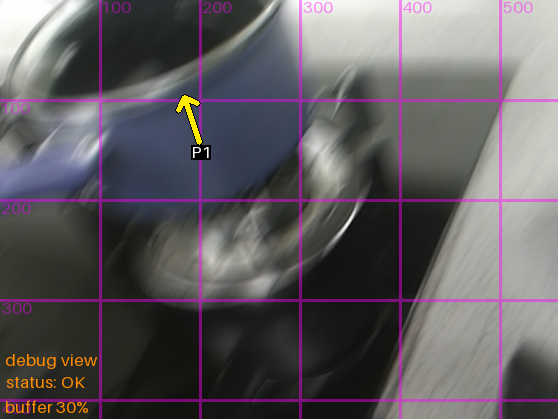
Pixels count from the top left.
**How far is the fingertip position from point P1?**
about 8.2in

